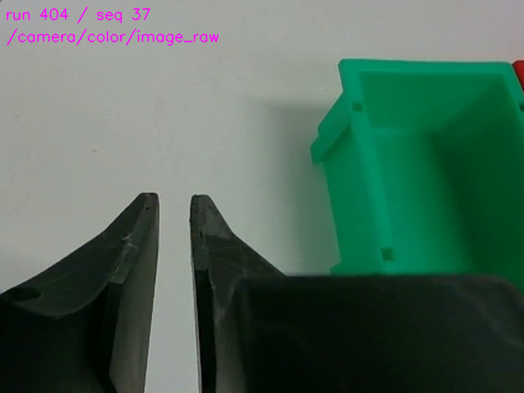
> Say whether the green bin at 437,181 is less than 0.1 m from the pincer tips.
No.
